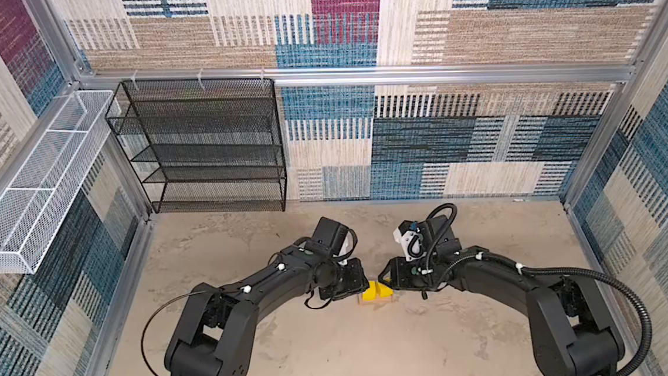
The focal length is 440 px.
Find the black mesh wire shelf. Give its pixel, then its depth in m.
(193, 145), 1.122 m
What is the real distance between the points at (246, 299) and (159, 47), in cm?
63.4
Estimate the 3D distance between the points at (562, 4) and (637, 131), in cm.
33.3
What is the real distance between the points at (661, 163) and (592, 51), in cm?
27.6
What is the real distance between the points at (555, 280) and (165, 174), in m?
0.96
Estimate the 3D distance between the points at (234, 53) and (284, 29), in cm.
12.1
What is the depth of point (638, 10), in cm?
88.2
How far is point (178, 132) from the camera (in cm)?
108.8
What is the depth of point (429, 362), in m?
0.93
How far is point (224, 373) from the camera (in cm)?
54.4
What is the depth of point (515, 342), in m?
0.96
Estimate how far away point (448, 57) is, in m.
0.95
